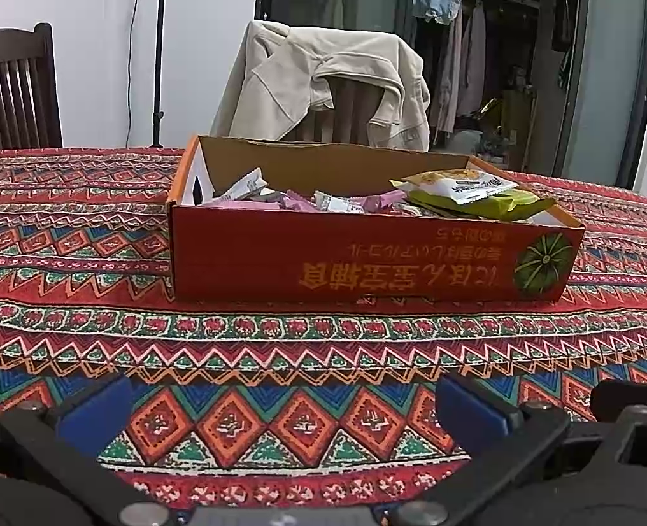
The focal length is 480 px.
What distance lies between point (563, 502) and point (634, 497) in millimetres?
12

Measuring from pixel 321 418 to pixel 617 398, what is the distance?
14.8 centimetres

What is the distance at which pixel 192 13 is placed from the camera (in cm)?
161.9

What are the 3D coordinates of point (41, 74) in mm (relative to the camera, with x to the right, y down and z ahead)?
(-682, -464, 950)

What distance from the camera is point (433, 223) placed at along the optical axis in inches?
12.66

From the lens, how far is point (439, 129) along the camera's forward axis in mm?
3289

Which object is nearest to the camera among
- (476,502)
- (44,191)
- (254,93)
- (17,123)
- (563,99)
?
(476,502)

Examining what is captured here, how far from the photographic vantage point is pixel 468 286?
35.6 centimetres

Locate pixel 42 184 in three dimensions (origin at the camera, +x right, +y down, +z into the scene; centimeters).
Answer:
(-34.1, -9.6, 50.5)

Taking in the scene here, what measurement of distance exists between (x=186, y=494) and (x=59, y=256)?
10.18 inches

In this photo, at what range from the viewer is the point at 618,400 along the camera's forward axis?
7.10 inches

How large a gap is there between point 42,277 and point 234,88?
99.2 cm

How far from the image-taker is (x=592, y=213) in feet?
2.201

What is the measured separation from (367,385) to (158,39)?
5.722 feet

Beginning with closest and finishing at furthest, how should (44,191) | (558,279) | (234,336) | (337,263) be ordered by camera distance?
(234,336) → (337,263) → (558,279) → (44,191)

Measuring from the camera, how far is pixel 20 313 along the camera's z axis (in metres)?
0.272

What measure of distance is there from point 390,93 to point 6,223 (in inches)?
40.95

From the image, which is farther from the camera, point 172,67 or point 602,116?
point 602,116

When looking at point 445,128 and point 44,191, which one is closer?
point 44,191

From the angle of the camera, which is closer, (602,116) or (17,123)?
(17,123)

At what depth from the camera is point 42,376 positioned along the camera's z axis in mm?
226

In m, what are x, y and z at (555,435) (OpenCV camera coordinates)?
(0.045, 0.033, 0.080)

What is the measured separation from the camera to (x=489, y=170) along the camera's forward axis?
510 mm
